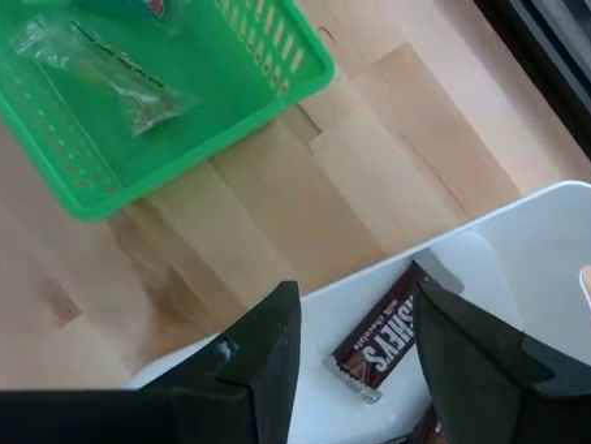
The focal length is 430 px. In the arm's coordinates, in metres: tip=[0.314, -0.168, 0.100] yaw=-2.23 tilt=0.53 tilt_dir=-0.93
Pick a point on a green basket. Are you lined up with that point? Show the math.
Green basket: at (246, 60)
Going straight down, the gripper lands at: (316, 300)
Error right in the picture: about -0.038 m
Error up in the picture: about 0.119 m
Picture right, in the arm's axes = (cos(yaw), sin(yaw)) = (cos(-2.23), sin(-2.23)) = (-0.612, -0.790)
Picture up, in the arm's axes = (-sin(yaw), cos(yaw)) = (0.790, -0.612)
Move = error right * picture right + error up * picture up = -0.038 * (-0.612, -0.790) + 0.119 * (0.790, -0.612) = (0.117, -0.043) m
Target = tip + move = (0.314, -0.168) + (0.117, -0.043) = (0.431, -0.211) m
Length of the move = sqrt(0.117^2 + (-0.043)^2) = 0.125 m
Lined up (within 0.02 m)? 0.125 >= 0.02, so no
